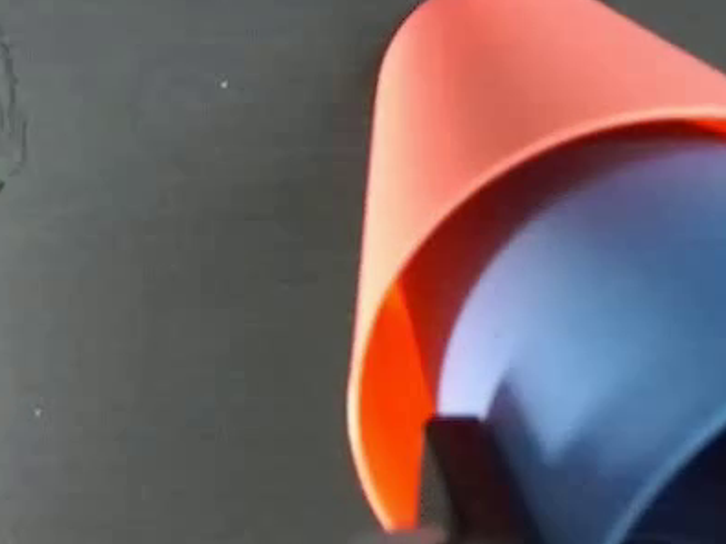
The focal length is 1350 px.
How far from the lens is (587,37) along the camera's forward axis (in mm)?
241

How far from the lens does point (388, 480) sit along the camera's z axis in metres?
0.20

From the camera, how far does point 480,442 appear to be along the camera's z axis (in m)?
0.16

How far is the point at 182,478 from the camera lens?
388 millimetres

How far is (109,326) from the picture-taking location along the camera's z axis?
36.6cm

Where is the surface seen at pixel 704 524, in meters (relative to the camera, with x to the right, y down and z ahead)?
(0.053, 0.040, 0.214)

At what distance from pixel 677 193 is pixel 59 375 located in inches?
9.45

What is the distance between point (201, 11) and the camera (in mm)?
330

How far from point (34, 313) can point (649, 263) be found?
0.795 feet

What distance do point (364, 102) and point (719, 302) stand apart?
210 mm

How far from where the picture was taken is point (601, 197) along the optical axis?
0.18 metres

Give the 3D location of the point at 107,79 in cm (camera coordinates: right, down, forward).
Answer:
(-6.4, -4.8, 33.6)

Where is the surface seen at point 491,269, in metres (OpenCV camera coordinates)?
(0.018, 0.000, 0.195)

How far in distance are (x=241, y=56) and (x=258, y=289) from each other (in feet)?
0.21

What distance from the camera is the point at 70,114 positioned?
34.0 centimetres

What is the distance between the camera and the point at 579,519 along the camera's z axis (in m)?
0.13
